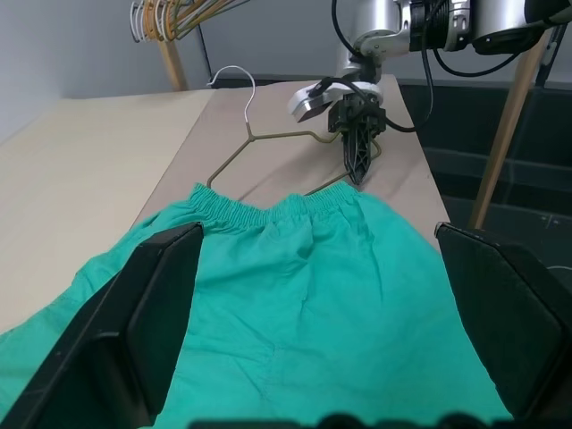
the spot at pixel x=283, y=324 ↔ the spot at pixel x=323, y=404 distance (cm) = 7.0
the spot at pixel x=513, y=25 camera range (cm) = 35.2
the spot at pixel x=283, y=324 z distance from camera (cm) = 29.6
